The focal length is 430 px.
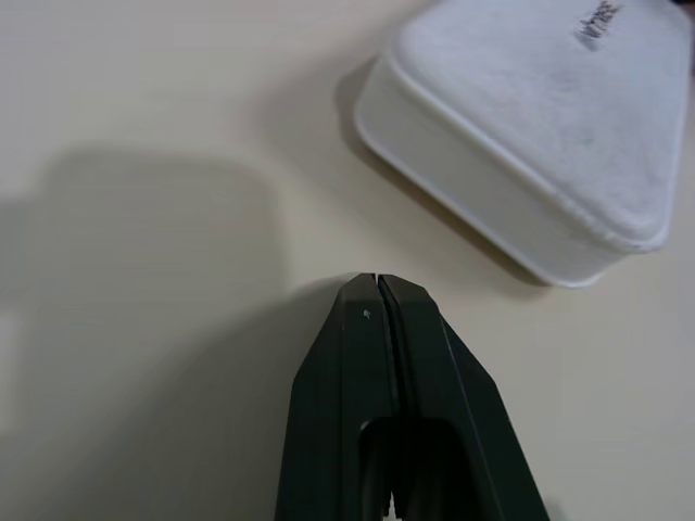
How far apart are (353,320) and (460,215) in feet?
0.199

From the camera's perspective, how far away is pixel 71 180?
0.103 m

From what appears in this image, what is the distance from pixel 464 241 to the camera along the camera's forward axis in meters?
0.128

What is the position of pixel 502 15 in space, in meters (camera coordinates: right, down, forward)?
(0.043, -0.069, 0.118)

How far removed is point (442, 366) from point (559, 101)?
8.1 centimetres

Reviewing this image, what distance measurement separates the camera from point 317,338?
7.1 cm

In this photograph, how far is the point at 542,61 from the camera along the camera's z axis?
0.113 meters

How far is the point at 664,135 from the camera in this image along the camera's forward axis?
0.116 meters

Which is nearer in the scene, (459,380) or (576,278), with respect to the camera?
(459,380)

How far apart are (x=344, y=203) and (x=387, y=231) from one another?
0.048 feet

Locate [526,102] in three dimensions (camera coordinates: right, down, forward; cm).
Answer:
(4.3, -3.9, 10.2)

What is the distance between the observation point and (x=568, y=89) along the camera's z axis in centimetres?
11.1

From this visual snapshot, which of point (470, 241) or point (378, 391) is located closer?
point (378, 391)

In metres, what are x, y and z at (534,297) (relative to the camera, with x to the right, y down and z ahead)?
(0.056, 0.011, 0.127)

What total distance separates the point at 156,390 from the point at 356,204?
0.230ft

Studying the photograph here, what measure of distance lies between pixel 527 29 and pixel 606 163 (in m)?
0.046

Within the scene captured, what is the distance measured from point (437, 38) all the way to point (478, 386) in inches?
3.26

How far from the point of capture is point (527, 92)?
0.104 meters

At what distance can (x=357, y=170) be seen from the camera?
129mm

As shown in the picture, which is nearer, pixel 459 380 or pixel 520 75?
pixel 459 380

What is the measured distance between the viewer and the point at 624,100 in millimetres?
118
